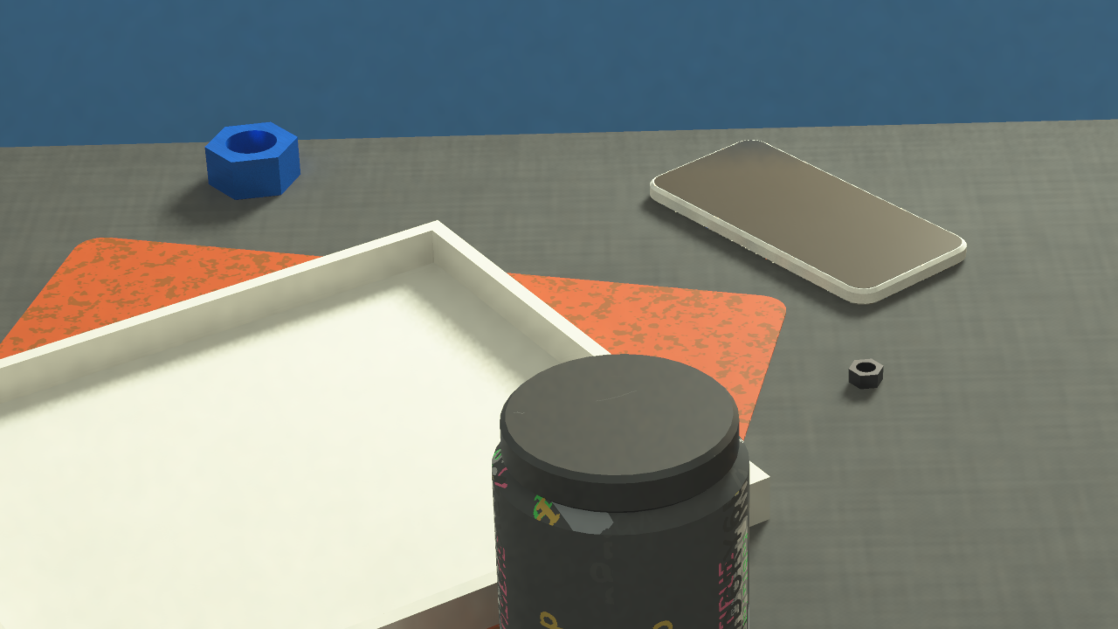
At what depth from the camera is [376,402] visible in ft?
3.996

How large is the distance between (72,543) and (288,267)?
0.200 m

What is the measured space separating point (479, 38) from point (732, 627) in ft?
2.535

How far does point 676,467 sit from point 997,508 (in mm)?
225

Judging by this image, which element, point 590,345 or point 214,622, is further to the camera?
point 590,345

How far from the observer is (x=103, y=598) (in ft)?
3.615

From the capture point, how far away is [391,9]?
1714 millimetres

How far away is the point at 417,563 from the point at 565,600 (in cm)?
14.5

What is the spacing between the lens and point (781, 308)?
1.279 m

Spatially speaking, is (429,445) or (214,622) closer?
(214,622)

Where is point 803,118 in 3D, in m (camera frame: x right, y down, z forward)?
(0.147, -0.117, 1.748)

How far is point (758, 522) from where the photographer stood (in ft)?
3.731

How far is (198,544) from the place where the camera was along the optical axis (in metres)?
1.131

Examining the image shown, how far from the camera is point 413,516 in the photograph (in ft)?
3.751

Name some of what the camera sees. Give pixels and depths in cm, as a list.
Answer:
- phone [809,221]: 133.2 cm

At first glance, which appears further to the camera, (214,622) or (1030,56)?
(1030,56)

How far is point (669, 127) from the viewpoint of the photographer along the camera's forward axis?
1751 millimetres

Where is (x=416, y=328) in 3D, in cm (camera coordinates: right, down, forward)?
(-6.2, 0.6, 127.0)
